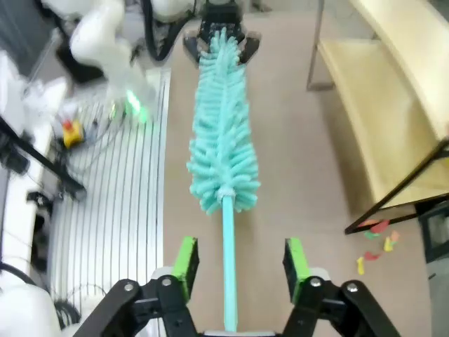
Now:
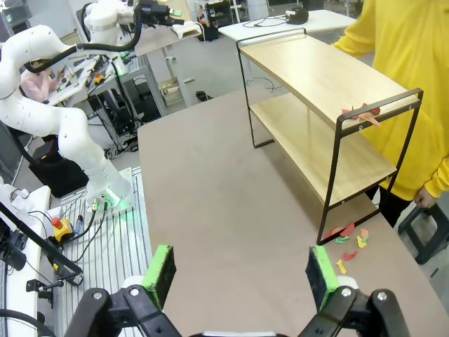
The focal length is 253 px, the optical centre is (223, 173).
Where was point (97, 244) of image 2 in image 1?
[108, 156]
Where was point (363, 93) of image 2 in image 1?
out of view
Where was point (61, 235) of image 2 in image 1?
[70, 141]
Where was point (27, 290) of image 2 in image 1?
[27, 200]
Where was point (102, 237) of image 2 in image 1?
[114, 148]
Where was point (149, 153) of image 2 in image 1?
[184, 65]
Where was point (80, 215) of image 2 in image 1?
[95, 121]
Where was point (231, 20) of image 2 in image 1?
out of view
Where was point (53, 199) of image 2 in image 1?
[76, 89]
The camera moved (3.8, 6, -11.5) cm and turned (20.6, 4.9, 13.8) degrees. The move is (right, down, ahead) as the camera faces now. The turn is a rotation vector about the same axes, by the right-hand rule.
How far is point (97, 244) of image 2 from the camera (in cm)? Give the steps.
Match in image 1: (108, 156)
Lens distortion: too large to triangulate
Estimated depth ≈ 86.5 cm
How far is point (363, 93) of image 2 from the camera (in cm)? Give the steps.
Match in image 1: out of view, so can't triangulate
Estimated depth ≈ 36.8 cm
